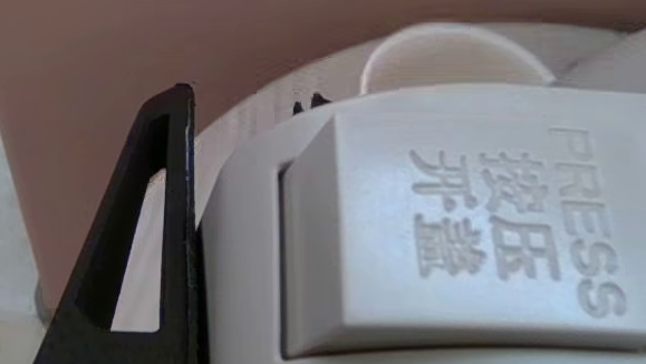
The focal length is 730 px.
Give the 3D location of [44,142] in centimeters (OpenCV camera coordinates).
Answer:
(-27.4, -3.9, 68.1)

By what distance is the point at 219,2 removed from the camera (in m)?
0.515

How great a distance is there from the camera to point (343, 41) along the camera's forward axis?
54.0cm

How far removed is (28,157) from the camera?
708 millimetres

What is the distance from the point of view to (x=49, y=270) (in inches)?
37.71

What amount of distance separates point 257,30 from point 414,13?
11.2 cm

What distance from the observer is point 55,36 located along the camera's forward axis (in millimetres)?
553

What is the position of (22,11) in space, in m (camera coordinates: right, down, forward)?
(-0.232, -0.133, 0.530)

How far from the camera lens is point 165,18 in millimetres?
530

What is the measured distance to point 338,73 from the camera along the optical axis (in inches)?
17.55

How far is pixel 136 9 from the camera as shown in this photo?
52.5 cm

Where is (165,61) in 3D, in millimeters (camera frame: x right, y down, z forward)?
(-126, -97, 570)

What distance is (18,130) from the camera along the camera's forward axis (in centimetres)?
66.5
